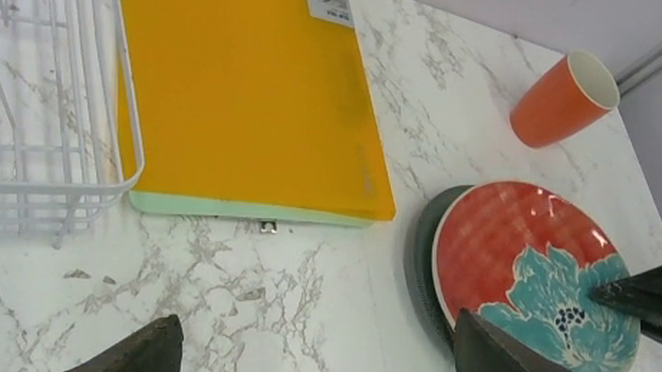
The orange folder located at (259, 117) is the target. Which way does the orange mug located at (577, 91) have to move in the image to reach it, right or left?
left
In terms of width, is the orange mug located at (577, 91) smaller than 10 centimetres? (Y/N)
Y.
